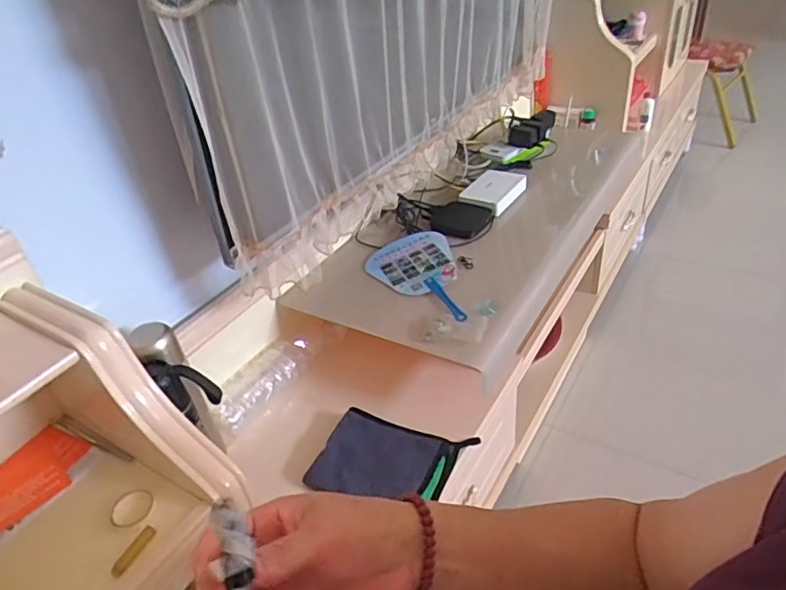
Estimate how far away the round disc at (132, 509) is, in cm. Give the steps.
Endpoints: (112, 524), (151, 494)
Physical size ≈ 5.0 cm
Size in pixels = √((151 - 112)² + (524 - 494)²) = 49 px
Focal length ≈ 570 px
Depth = focal length × physical size / size in pixels = 570 × 5.0 / 49 = 58.2 cm
